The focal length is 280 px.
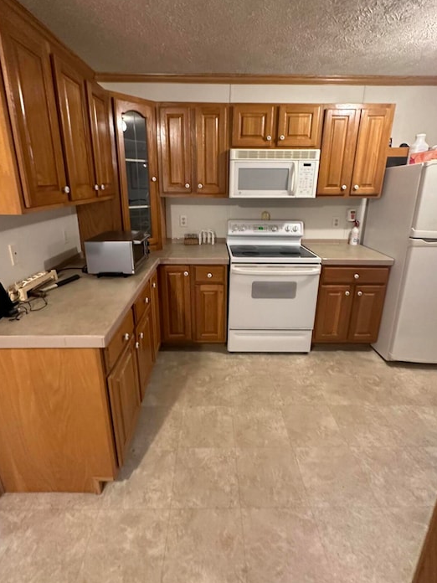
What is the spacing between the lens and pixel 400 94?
2.55 meters

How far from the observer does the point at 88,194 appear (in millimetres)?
1719

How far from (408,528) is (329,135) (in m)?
2.59

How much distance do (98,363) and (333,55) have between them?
2644mm

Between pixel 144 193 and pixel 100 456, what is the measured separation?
191 centimetres

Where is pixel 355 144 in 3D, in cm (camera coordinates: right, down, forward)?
(118, -128, 238)

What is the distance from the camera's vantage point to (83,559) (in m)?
1.30

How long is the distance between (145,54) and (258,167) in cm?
120

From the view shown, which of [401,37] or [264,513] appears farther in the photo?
[401,37]

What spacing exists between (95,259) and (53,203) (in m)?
0.51

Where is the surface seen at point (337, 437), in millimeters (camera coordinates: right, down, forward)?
(748, 903, 1903)

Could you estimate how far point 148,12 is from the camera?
146 centimetres

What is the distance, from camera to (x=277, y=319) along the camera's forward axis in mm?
2536

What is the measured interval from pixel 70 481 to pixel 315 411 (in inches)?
60.5

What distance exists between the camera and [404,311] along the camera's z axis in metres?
2.37

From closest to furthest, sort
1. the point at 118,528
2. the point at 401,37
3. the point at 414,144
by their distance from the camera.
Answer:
the point at 118,528
the point at 401,37
the point at 414,144

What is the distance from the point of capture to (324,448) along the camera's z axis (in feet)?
6.01

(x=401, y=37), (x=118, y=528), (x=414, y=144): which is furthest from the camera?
(x=414, y=144)

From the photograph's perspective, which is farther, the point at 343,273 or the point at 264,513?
the point at 343,273

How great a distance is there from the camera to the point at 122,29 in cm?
163

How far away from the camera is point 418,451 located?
5.99 ft

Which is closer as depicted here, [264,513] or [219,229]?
[264,513]

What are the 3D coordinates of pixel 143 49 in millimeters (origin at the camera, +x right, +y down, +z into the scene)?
(-541, -1752, 1881)
